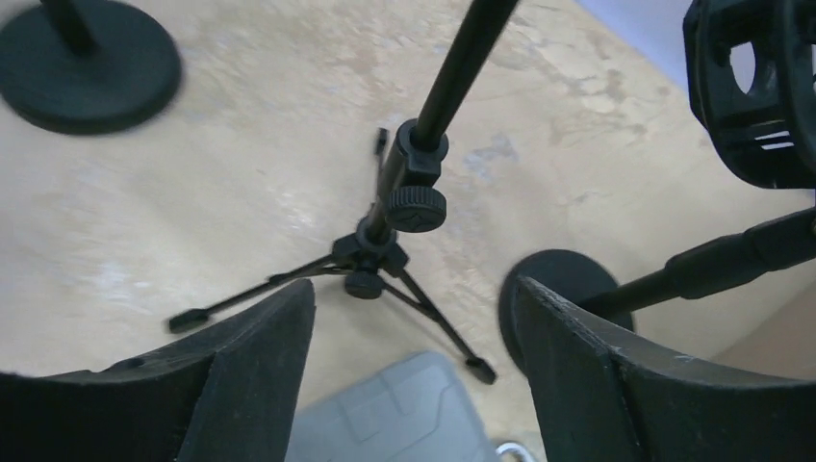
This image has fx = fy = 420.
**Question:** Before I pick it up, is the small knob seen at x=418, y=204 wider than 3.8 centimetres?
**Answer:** no

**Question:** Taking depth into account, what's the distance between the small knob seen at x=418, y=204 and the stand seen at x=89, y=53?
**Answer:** ~27.2 centimetres

